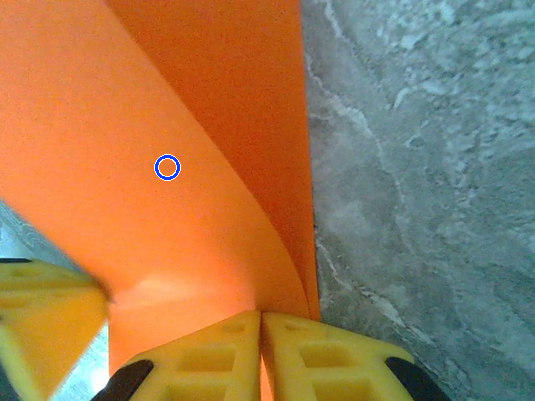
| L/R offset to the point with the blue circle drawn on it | 2.4 cm to the left. |
